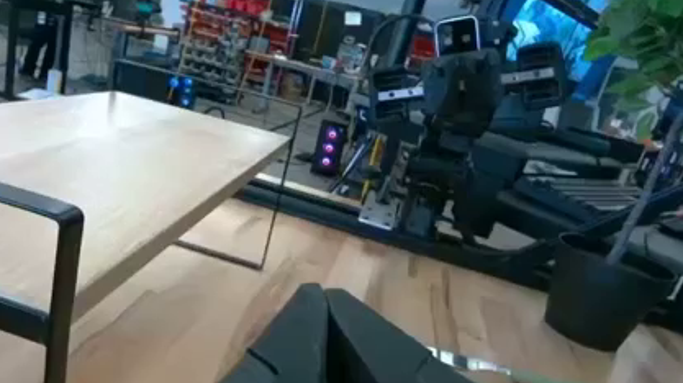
(1) I want to know how far the spot at column 503, row 342 is from the camera.
1. 501 mm
2. 292 mm
3. 862 mm
Solution: 1.
(2) I want to know how far the spot at column 341, row 331 is from the camera.
1. 129 mm
2. 86 mm
Solution: 2.
(3) I want to know how far the spot at column 285, row 334 is from the camera.
1. 80 mm
2. 49 mm
Solution: 1.
(4) I want to know how far the spot at column 225, row 333 is from the camera.
1. 1553 mm
2. 368 mm
3. 756 mm
4. 3188 mm
Solution: 2.
(5) I want to know how far the spot at column 251, row 380 is from the camera.
1. 45 mm
2. 94 mm
3. 65 mm
Solution: 3.
(6) I want to know how far the spot at column 533, row 308 is from the camera.
1. 963 mm
2. 2656 mm
3. 580 mm
4. 1600 mm
Solution: 3.
(7) Checking: how far is the spot at column 285, row 28 from my camera right now?
1. 3351 mm
2. 1599 mm
Solution: 1.
